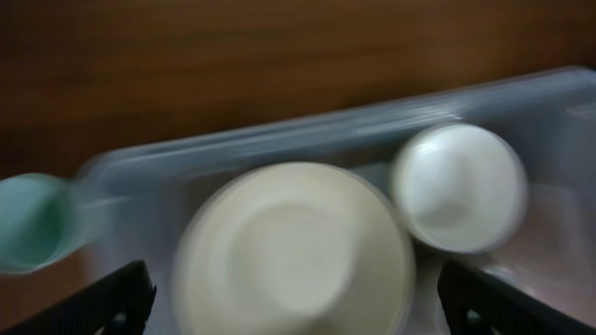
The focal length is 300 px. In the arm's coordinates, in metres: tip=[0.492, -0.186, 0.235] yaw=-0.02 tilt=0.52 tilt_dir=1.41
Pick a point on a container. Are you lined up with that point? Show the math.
Container: pixel (145, 185)
Where the gripper would land: (281, 214)
Gap right in the image ≈ -0.124 m
Gap up in the image ≈ 0.028 m
Image right, in the arm's axes = (cos(yaw), sin(yaw)) = (cos(-0.02), sin(-0.02)) = (1.000, -0.020)
Image up, in the arm's axes = (-sin(yaw), cos(yaw)) = (0.020, 1.000)
Move = gap right × image right + gap up × image up = -0.124 × (1.000, -0.020) + 0.028 × (0.020, 1.000) = (-0.123, 0.030) m
Target = tip + move = (0.492, -0.186) + (-0.123, 0.030) = (0.369, -0.156) m
Length of the move = √((-0.123)² + 0.030²) = 0.127 m
Lined up (within 0.02 m)? 0.127 ≥ 0.02, so no
